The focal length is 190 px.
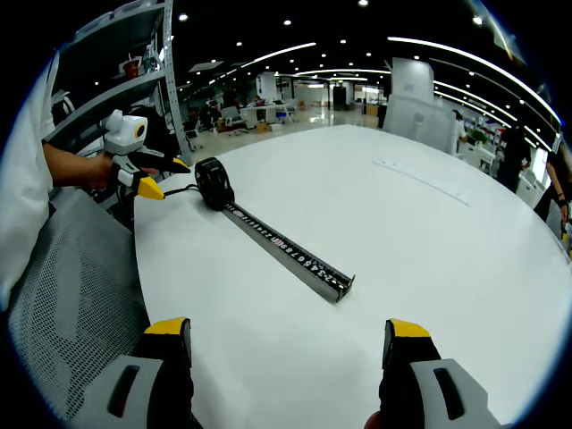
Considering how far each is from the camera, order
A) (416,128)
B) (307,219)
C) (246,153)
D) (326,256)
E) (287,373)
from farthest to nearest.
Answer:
(416,128)
(246,153)
(307,219)
(326,256)
(287,373)

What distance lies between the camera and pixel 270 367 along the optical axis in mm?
123

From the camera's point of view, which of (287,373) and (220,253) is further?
(220,253)

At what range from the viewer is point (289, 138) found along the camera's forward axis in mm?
701

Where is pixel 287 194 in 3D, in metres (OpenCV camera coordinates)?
(-0.002, -0.055, 0.328)

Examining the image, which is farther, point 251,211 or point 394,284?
point 251,211

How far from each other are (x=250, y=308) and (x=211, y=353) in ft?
0.20

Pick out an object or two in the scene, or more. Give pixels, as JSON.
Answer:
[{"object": "grey mesh chair", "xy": [72, 296]}]

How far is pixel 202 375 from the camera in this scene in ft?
0.37

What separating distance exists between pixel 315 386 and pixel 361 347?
0.170ft

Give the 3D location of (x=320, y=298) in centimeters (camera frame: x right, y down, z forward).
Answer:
(3.1, 7.0, 17.1)

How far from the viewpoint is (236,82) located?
15.514 feet

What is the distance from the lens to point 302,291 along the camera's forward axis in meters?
0.18

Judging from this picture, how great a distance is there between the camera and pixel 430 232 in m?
0.22

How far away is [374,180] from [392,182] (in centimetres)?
3.8

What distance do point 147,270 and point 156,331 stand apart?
0.18m

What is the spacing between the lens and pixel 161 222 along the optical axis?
300 millimetres

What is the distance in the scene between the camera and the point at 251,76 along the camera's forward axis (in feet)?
15.45
